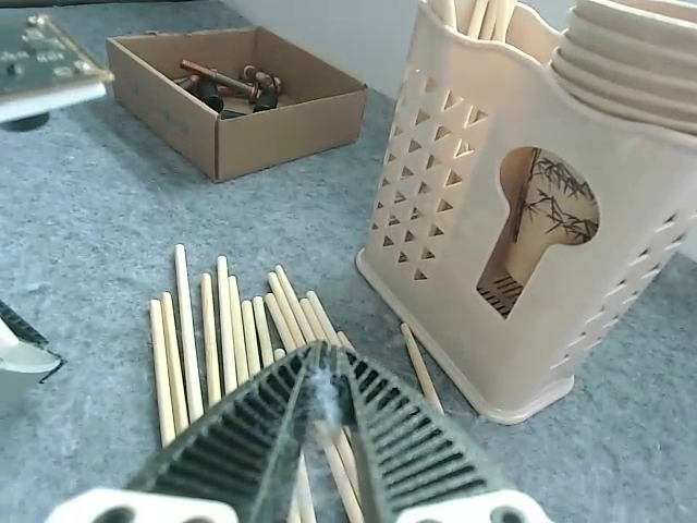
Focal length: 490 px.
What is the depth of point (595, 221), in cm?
17.7
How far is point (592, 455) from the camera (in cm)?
24.4
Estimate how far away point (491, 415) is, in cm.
24.6
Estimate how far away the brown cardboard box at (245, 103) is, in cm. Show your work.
True size ≈ 19.1 cm
Edges: (130, 110), (365, 97)
Size in pixels = √((365 − 130)² + (110 − 97)²) = 235 px
Distance from the camera = focal length × true size / size in pixels = 490 × 19.1 / 235 = 39.8 cm
